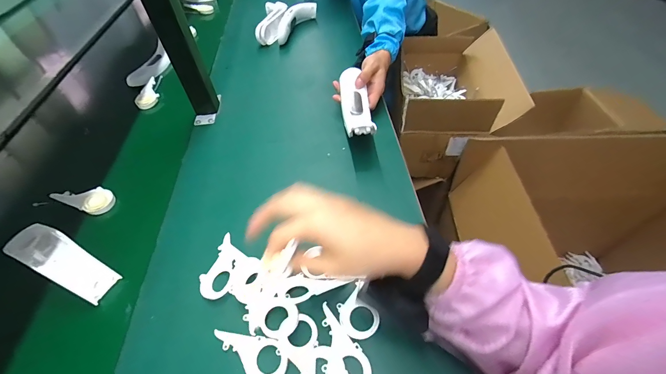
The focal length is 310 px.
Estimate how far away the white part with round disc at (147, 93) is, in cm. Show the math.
Endpoints: (157, 83), (138, 108)
Physical size ≈ 7.4 cm
Size in pixels = √((157 − 138)² + (108 − 83)²) = 31 px
Depth = focal length × physical size / size in pixels = 310 × 7.4 / 31 = 74.0 cm
